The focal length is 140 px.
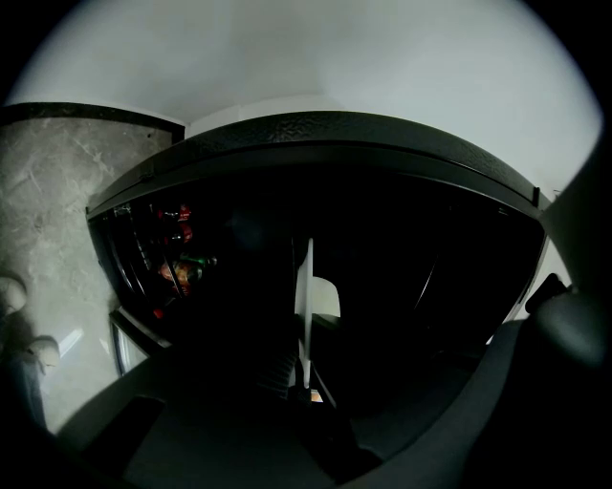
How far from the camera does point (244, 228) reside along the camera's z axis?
1.365 feet

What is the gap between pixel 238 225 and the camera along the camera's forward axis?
415 mm

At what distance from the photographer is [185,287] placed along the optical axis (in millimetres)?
294

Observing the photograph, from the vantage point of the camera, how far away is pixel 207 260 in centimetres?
35.3
